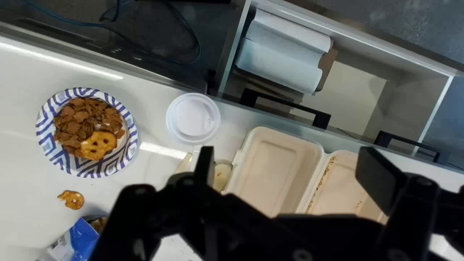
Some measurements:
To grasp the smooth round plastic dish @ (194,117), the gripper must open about 94 millimeters.
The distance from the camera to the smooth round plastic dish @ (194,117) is 470 millimeters.
